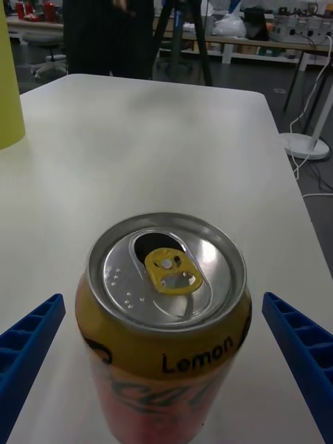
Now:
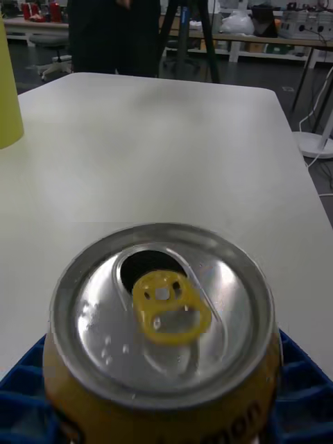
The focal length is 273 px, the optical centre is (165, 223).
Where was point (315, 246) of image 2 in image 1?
[295, 236]
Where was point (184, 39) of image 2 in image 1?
[177, 41]
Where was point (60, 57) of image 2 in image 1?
[53, 56]
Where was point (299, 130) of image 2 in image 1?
[289, 131]
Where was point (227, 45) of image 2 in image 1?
[220, 47]
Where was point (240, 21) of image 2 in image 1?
[232, 24]
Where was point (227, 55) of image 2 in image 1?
[220, 57]
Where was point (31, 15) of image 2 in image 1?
[25, 14]
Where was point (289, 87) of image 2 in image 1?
[281, 89]
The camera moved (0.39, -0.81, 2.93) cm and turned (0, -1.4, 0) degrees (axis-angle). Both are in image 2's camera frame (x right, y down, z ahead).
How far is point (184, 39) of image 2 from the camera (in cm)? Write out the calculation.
In image 1: (177, 41)
Lens distortion: small
Without the rotation = (177, 41) rotated by (0, 1.4, 0) degrees = (184, 41)
Shift in y = 41 - 39 = 2 px, too small to triangulate
Depth by eye ~ 116.8 cm
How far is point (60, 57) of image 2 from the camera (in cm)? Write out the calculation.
In image 1: (53, 56)
Lens distortion: small
Without the rotation = (53, 56) rotated by (0, 1.4, 0) degrees = (61, 58)
Shift in x = 61 - 60 = 1 px, too small to triangulate
Depth by eye ~ 394.2 cm
